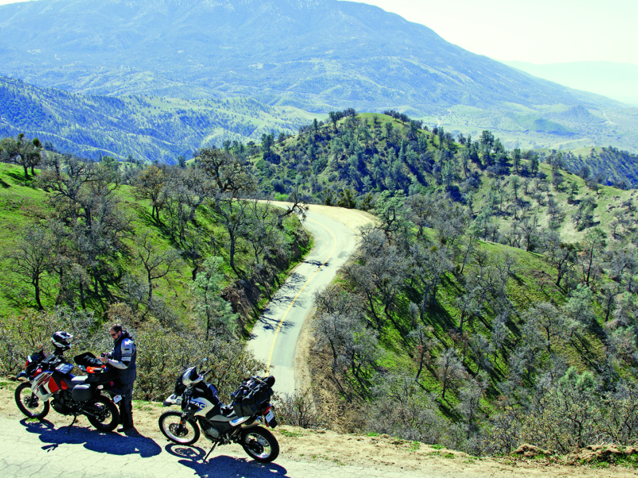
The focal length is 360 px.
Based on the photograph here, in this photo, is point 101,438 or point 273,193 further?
point 273,193

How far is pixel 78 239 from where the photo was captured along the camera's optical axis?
3779 centimetres

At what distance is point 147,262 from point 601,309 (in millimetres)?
75260

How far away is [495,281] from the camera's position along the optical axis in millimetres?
61056

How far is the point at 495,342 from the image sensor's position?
52519 mm

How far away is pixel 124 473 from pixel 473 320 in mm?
53805

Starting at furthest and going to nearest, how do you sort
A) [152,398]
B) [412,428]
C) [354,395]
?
1. [354,395]
2. [412,428]
3. [152,398]

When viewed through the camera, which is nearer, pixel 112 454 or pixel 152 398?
pixel 112 454

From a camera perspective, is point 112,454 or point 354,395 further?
point 354,395

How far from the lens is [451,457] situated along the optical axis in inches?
502

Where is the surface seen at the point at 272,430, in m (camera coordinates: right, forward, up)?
(-1.74, 13.76, -7.21)

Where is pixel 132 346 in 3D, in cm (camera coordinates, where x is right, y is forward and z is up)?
(-598, 1187, -347)

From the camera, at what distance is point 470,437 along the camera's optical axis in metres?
34.9

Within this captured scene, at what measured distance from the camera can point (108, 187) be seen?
205ft

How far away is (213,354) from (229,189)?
40.8m

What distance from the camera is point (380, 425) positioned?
87.1 ft

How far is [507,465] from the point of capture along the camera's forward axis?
40.9ft

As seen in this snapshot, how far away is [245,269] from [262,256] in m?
3.93

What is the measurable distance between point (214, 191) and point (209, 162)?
19.1ft

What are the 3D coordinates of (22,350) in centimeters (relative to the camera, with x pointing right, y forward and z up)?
(-1415, 1772, -530)

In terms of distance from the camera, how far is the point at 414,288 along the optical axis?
56.3 metres

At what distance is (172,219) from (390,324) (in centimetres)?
3621

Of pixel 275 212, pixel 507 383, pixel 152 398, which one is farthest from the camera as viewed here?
pixel 275 212
